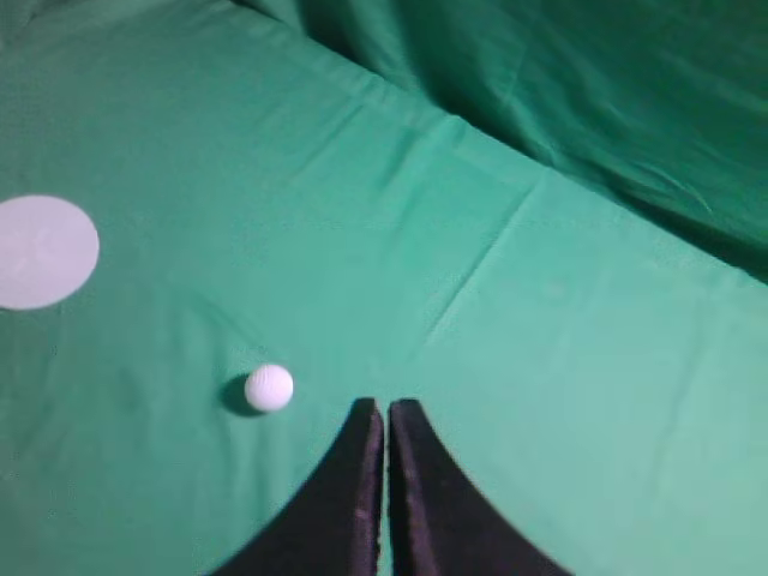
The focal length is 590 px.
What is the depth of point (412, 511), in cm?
7.7
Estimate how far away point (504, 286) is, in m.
0.605
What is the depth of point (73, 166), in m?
0.645
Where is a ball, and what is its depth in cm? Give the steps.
Pixel: (270, 388)
Edge pixels: (245, 388), (293, 388)
Size in the image = 293 - 245 = 48 px
Physical size ≈ 4.0 cm
Depth = focal length * physical size / size in the image = 590 * 4.0 / 48 = 49.2 cm
